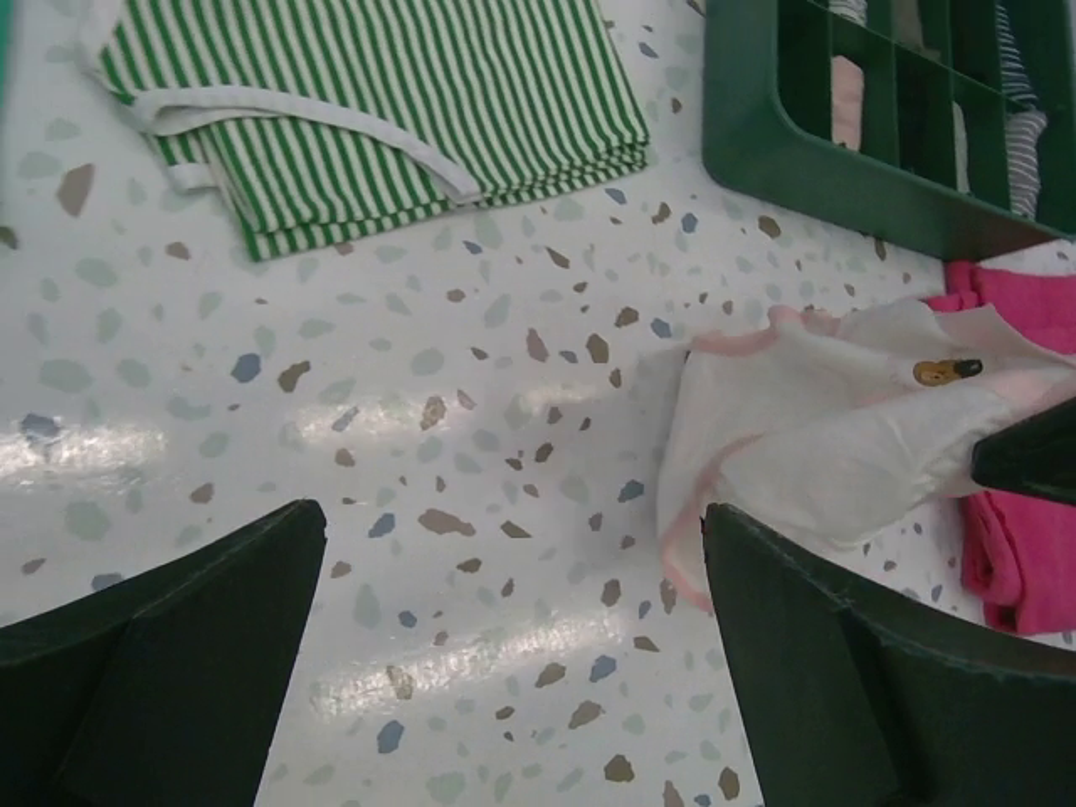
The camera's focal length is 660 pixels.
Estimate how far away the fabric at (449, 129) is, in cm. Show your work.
Real size ≈ 28.0 cm
Edge pixels: (138, 129), (644, 129)
Size in pixels = 644 - 138 = 506 px
Distance = focal length · real size / size in pixels = 660 · 28.0 / 506 = 36.5 cm
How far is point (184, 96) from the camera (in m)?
0.31
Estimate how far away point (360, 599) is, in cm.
32.6
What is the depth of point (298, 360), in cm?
33.2
